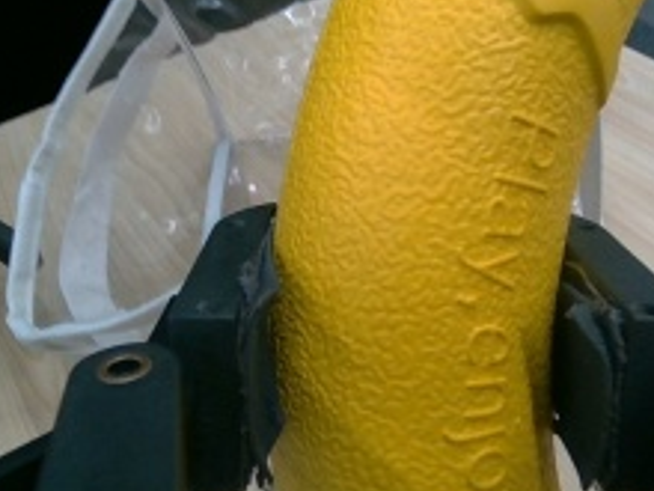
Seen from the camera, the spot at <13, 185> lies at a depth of 20 inches.
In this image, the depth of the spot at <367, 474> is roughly 3 inches.
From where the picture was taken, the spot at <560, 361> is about 3 inches away.
